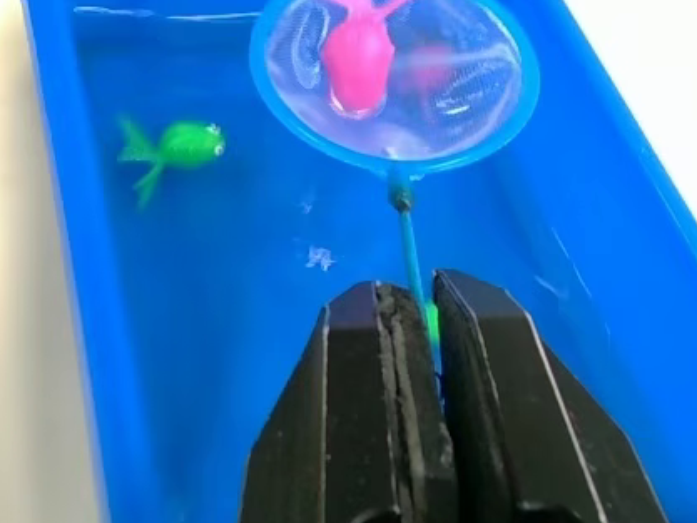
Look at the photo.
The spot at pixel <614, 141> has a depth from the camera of 0.232 metres.
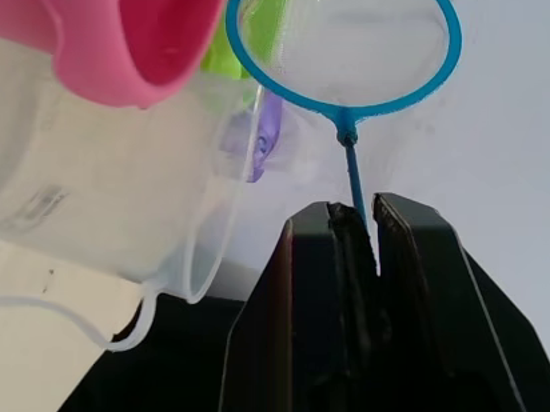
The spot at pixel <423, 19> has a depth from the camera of 0.173 metres.
